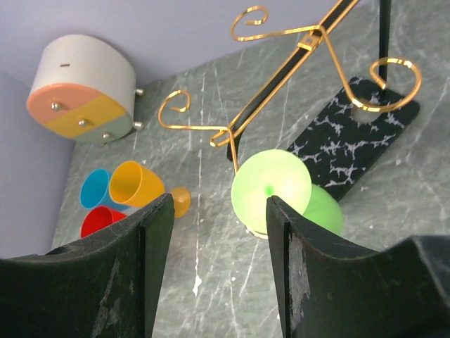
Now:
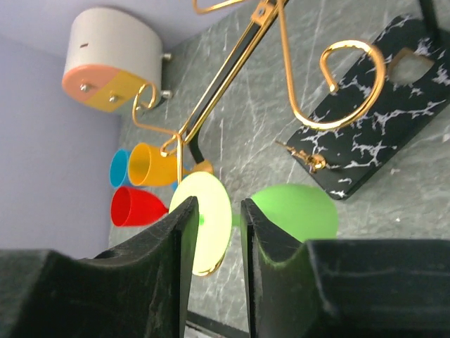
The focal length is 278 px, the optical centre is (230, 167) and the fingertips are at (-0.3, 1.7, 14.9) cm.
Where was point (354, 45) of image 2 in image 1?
[403, 62]
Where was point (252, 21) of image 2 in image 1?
[300, 47]
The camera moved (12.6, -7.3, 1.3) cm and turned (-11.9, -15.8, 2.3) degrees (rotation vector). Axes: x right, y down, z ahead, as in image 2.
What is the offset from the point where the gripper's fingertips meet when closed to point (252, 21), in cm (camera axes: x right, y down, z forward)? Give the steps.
Match in image 1: (300, 47)
Lens distortion: small
With the camera's turn undone = (300, 47) rotated by (11.9, 15.8, -2.3) degrees = (399, -57)
Parallax in x = 399 − 252 = 147 px
Pixels from centre = 399 − 230 = 169 px
Depth = (focal length × move right − pixels from centre × move ahead) ÷ parallax = (278 × 12.6 − 169 × 1.3) ÷ 147 = (3502.8 − 219.7) ÷ 147 = 3283.1 ÷ 147 = 22.3 cm
Right of the camera = (x − centre x) × depth ÷ focal length = (252 − 230) × 22.3 ÷ 278 = 1.8 cm
Down from the camera = (y − centre y) × depth ÷ focal length = (21 − 167) × 22.3 ÷ 278 = -11.7 cm
Offset = (right, down, depth) − fingertips = (1.8, -11.7, 22.3) − (-0.3, 1.7, 14.9) = (2.1, -13.4, 7.4) cm
Between the fingers? no
